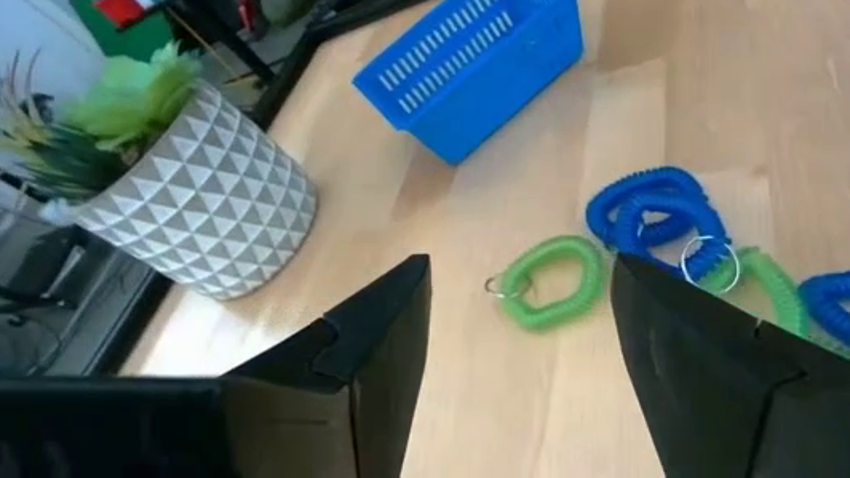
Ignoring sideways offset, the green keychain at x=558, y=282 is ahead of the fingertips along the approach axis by 13.8 centimetres.
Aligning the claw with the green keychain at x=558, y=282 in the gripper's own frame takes 3.6 centimetres to the right and 7.7 centimetres down.
